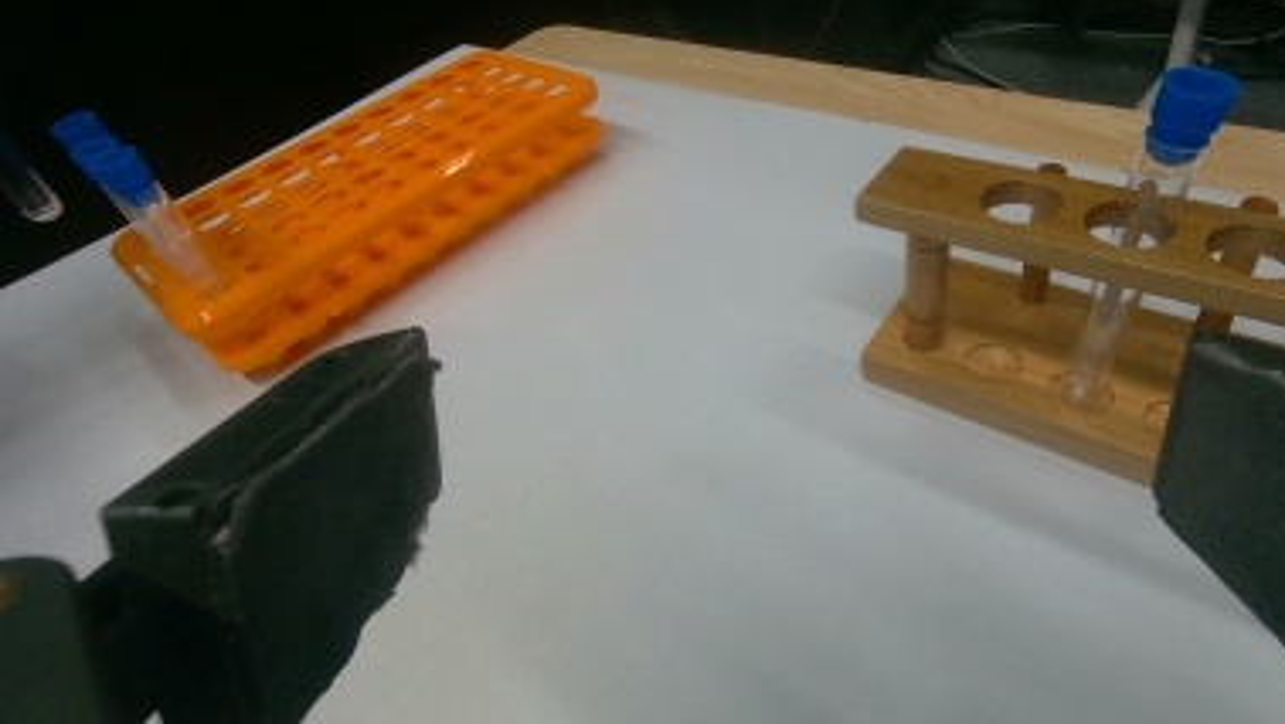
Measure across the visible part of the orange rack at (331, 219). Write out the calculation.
Physical span ≈ 23.7 cm
Edge pixels: (168, 316), (594, 88)
Span in the image = √((594 − 168)² + (316 − 88)²) = 483 px
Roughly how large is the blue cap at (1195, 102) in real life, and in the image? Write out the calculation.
Physical span ≈ 2.1 cm
Edge pixels: (1179, 152), (1207, 68)
Span in the image = √((1207 − 1179)² + (152 − 68)²) = 89 px
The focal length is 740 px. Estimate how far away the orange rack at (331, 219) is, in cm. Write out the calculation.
Distance from the camera = focal length × physical span / span in the image = 740 × 23.7 / 483 = 36.3 cm
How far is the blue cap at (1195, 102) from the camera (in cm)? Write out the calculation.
Distance from the camera = focal length × physical span / span in the image = 740 × 2.1 / 89 = 17.5 cm
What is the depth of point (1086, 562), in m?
0.22
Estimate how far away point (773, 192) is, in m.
0.40
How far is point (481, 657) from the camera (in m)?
0.23
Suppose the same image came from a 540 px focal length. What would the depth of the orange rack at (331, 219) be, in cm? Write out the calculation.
Distance from the camera = focal length × physical span / span in the image = 540 × 23.7 / 483 = 26.5 cm
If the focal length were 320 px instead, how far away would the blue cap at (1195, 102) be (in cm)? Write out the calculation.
Distance from the camera = focal length × physical span / span in the image = 320 × 2.1 / 89 = 7.6 cm
